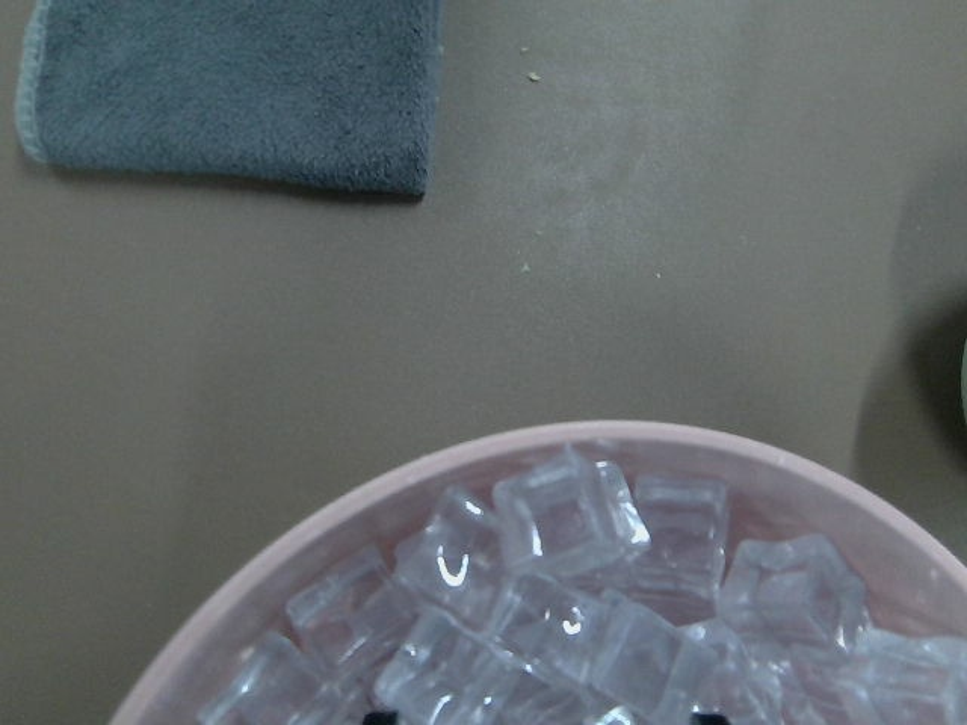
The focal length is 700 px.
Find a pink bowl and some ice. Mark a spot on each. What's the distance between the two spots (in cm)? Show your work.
Pink bowl: at (787, 497), depth ≈ 19.0 cm
Ice: at (451, 565), depth ≈ 17.1 cm
Offset in the image plane ≈ 9.2 cm
Depth offset = 19.0 - 17.1 = 1.9 cm
Straight-line distance = sqrt(offset in the image plane^2 + depth offset^2) = sqrt(9.2^2 + 1.9^2) = 9.4 cm
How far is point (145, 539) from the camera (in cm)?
20.8
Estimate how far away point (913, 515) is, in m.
0.24
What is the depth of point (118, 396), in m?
0.21
